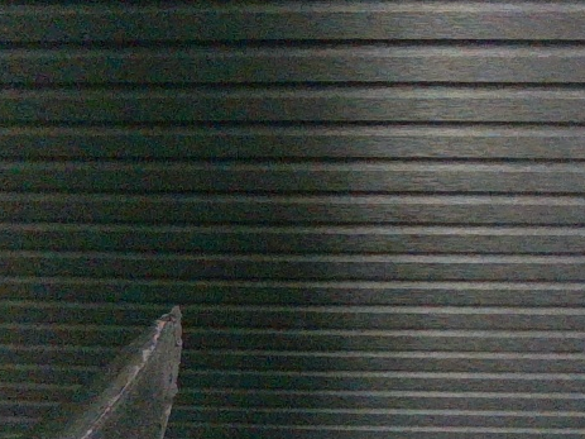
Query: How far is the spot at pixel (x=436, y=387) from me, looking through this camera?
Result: approximately 15.5 in
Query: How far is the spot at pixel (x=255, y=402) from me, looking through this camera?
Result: approximately 16.1 in
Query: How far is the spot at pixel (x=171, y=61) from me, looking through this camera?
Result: approximately 11.1 in
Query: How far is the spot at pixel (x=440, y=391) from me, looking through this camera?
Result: approximately 15.5 in
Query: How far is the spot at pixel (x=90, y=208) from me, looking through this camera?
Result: approximately 13.4 in
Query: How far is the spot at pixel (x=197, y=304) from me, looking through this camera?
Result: approximately 14.5 in
